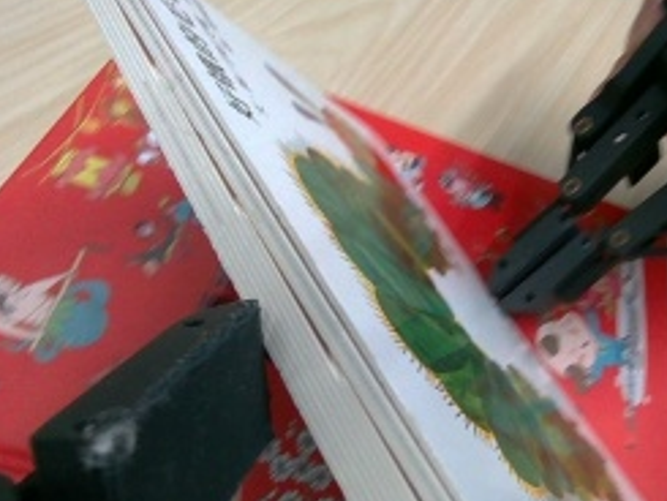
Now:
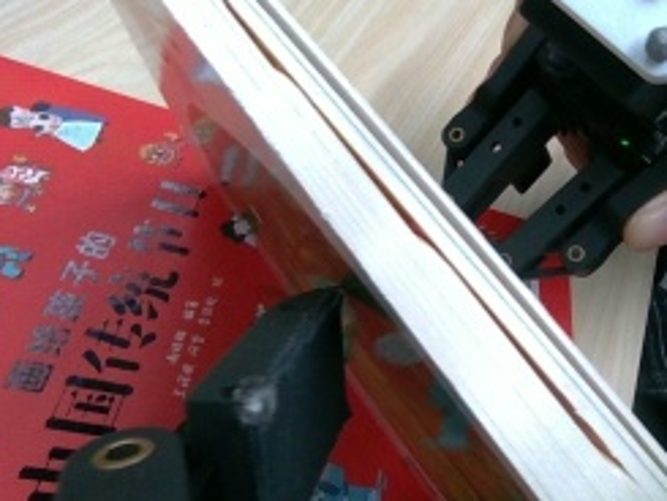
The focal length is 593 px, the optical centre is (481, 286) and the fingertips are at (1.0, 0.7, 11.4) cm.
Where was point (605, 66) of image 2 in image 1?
out of view
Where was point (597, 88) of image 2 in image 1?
out of view
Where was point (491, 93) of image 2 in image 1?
[619, 87]
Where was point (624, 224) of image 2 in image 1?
out of view
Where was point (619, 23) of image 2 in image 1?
out of view
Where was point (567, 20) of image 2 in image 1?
out of view
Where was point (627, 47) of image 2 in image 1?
out of view
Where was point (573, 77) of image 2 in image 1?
out of view
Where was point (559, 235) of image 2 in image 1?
out of view
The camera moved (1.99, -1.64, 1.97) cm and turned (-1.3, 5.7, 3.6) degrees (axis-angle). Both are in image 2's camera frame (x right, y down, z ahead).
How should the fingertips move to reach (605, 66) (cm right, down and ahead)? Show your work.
Same point in image 1: out of view, so can't triangulate
Depth by eye ≈ 16.0 cm
Right of the camera = (x - centre x) · depth / focal length = (605 - 481) · 16.0 / 593 = 3.3 cm
Down from the camera = (y - centre y) · depth / focal length = (66 - 286) · 16.0 / 593 = -5.9 cm
Offset = (right, down, depth) - fingertips = (3.3, -5.9, 16.0) - (1.0, 0.7, 11.4) = (2.3, -6.6, 4.6) cm
Would the fingertips close on that exact spot? no
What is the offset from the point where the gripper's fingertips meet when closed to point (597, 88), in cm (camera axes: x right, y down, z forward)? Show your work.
Same point in image 1: out of view, so can't triangulate
Depth by eye ≈ 17.8 cm
Right of the camera = (x - centre x) · depth / focal length = (597 - 481) · 17.8 / 593 = 3.5 cm
Down from the camera = (y - centre y) · depth / focal length = (88 - 286) · 17.8 / 593 = -5.9 cm
Offset = (right, down, depth) - fingertips = (3.5, -5.9, 17.8) - (1.0, 0.7, 11.4) = (2.5, -6.6, 6.4) cm
Would the fingertips close on that exact spot? no
